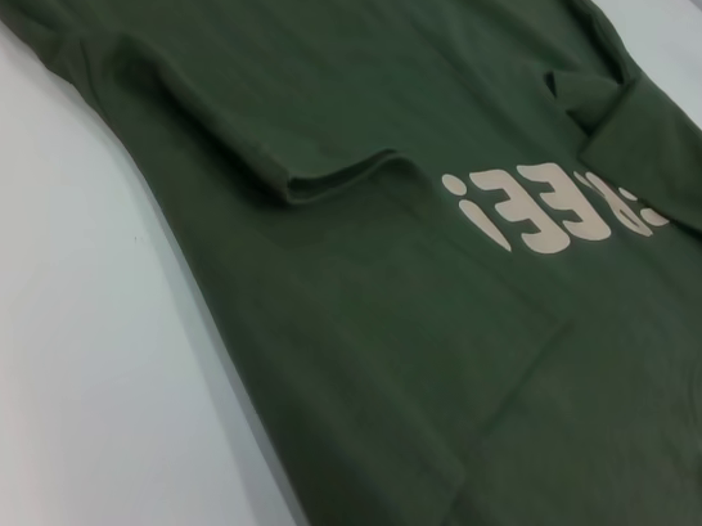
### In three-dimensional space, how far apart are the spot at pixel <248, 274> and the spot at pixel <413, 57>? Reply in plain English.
Best guess: 9.1 inches.

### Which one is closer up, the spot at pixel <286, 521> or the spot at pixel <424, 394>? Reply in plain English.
That's the spot at pixel <286, 521>.

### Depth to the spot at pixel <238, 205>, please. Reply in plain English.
Close to 10.9 inches.

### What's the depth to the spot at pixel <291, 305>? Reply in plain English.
I'd estimate 10.1 inches.

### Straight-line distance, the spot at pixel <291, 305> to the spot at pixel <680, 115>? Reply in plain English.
I'd say 12.2 inches.

